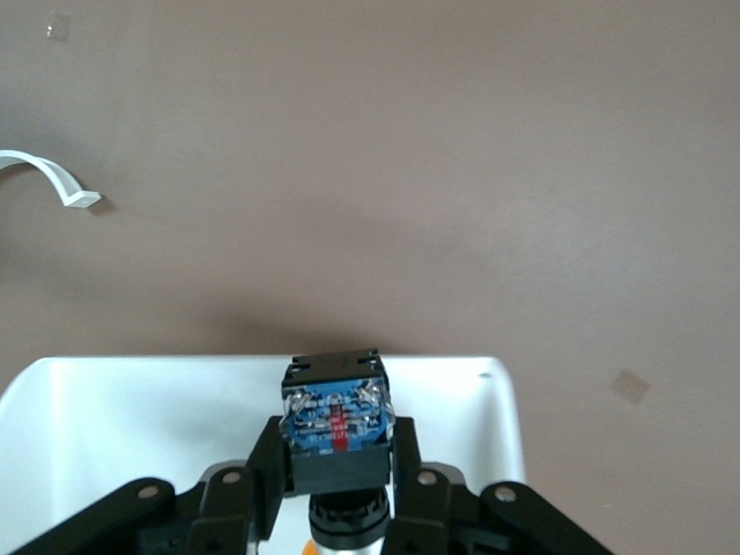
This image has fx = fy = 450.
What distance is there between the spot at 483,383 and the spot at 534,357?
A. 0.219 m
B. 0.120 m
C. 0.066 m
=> A. 0.219 m
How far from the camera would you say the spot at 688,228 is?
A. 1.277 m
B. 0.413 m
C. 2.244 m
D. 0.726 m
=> B. 0.413 m
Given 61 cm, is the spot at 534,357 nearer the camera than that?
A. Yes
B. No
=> A. Yes
